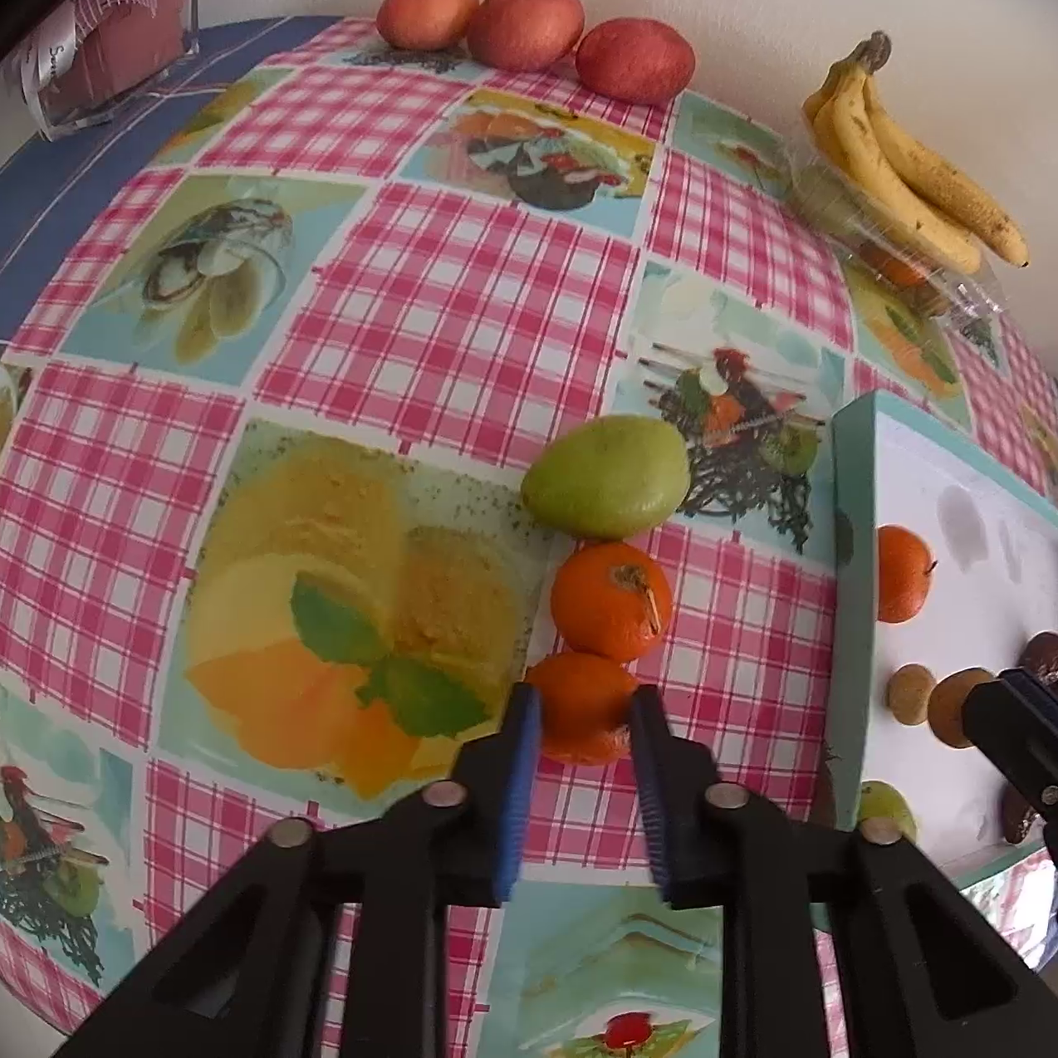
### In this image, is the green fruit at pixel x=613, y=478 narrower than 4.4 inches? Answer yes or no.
Yes

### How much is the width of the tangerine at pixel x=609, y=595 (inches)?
1.4 inches

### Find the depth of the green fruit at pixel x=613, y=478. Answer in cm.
14.0 centimeters

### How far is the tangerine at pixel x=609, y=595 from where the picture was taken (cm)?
13.6 centimeters

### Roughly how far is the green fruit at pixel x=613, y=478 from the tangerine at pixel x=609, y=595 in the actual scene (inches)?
1.3 inches

